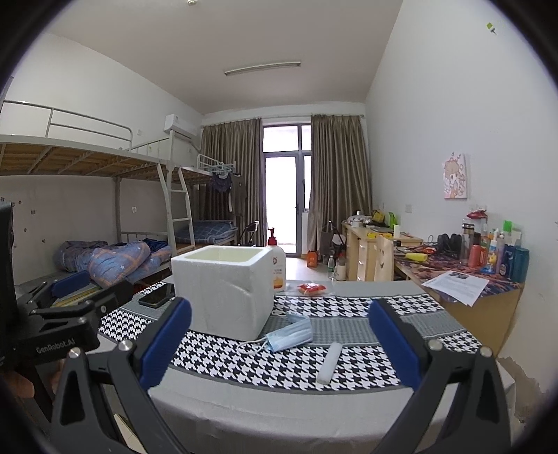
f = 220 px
how far away is the spot at (380, 182) from the camera in this shot
The spot at (380, 182) sits 2.98 m from the camera.
Give me the range from the camera to the spot at (269, 221).
In camera coordinates, the spot at (269, 221) has a depth of 4.19 m.
Now determine: the spot at (201, 210) or the spot at (140, 209), which is farther from the camera?
Between the spot at (201, 210) and the spot at (140, 209), the object deeper in the scene is the spot at (201, 210).
